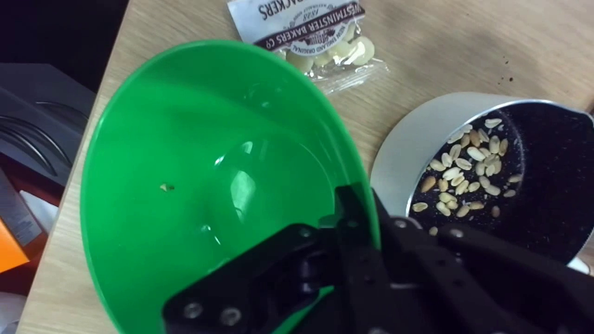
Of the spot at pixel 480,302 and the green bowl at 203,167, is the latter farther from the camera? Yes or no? Yes
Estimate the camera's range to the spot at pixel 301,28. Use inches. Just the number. 10.3
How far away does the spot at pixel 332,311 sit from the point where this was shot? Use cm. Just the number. 8.6
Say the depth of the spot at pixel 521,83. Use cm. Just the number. 31.7
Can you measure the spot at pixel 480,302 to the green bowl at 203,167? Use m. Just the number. 0.181
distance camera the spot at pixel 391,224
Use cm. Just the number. 12.7
